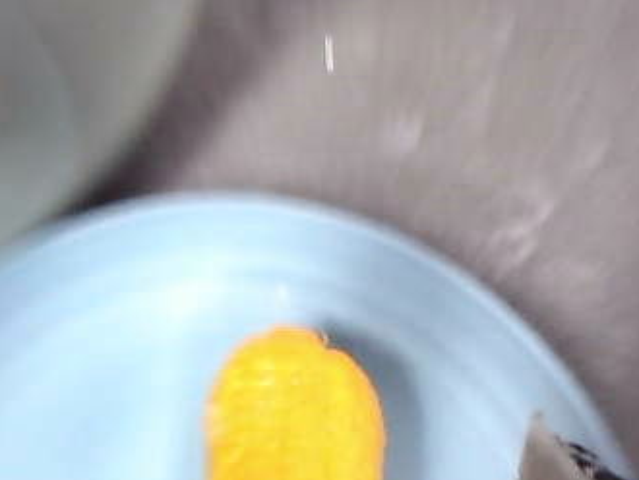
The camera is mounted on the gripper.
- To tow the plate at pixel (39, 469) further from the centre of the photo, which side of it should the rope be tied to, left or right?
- left
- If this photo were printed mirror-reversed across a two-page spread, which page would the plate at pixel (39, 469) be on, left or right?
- right
